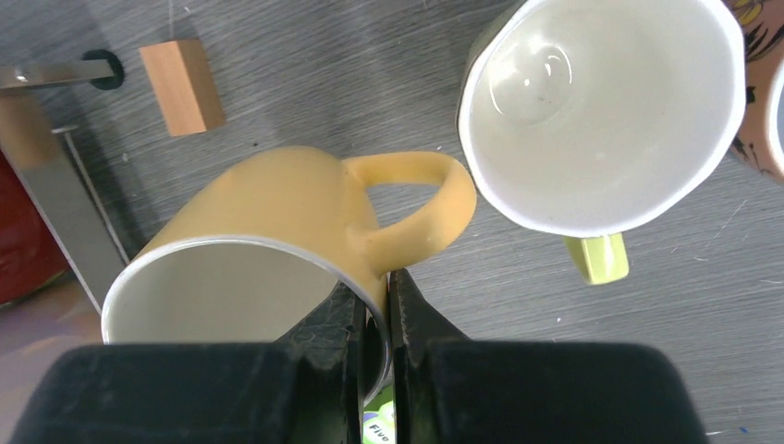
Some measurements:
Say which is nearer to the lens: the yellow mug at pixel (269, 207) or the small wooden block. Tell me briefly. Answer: That would be the yellow mug.
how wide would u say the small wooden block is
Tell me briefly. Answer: I'd put it at 0.034 meters.
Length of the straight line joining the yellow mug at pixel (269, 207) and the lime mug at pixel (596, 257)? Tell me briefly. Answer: ~0.126 meters
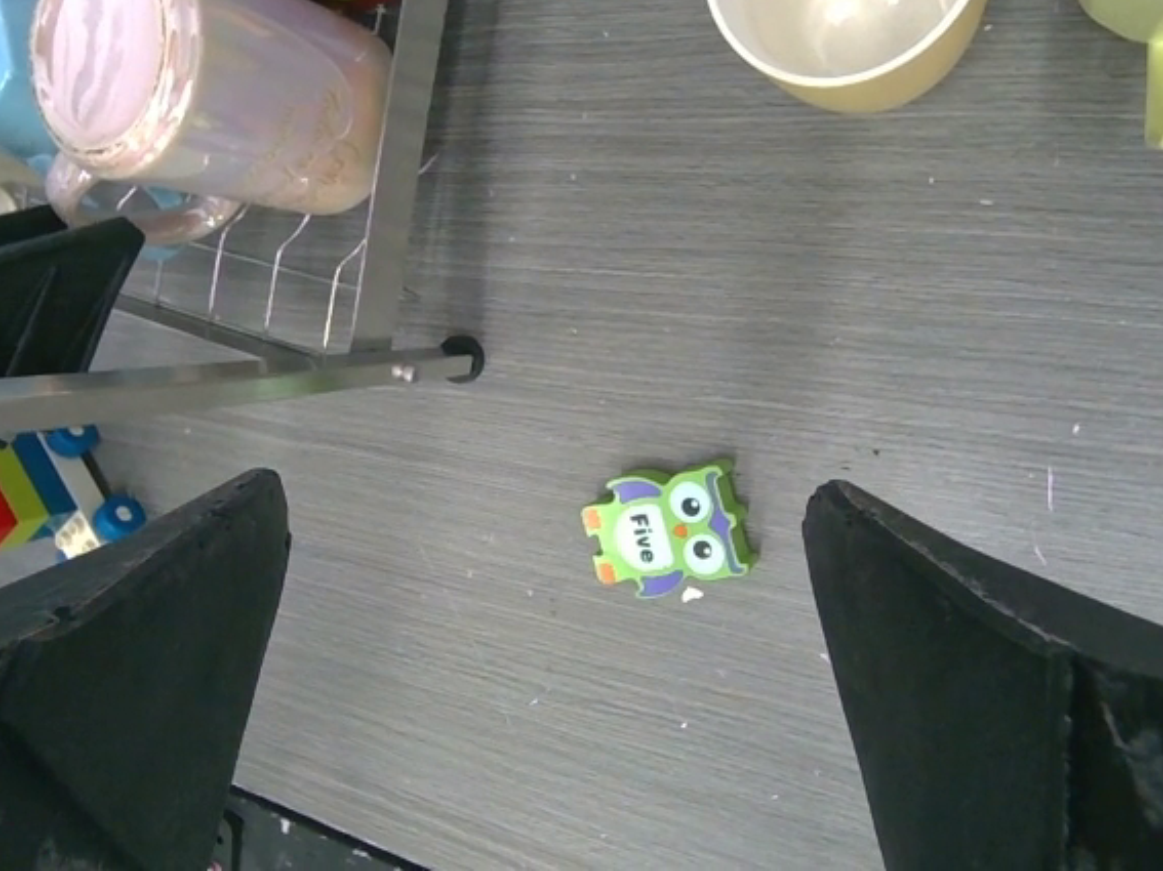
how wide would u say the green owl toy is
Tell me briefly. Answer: I'd put it at 0.068 meters.
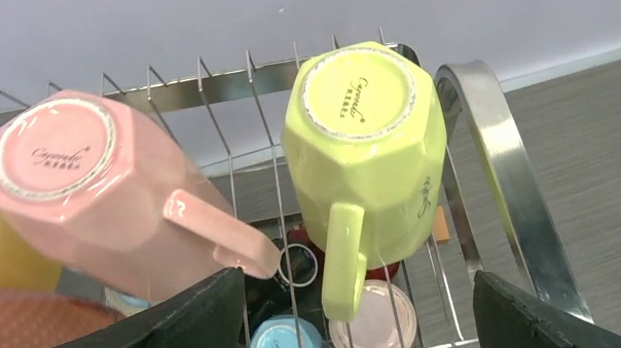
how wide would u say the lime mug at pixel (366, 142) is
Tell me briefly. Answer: I'd put it at 0.068 meters.
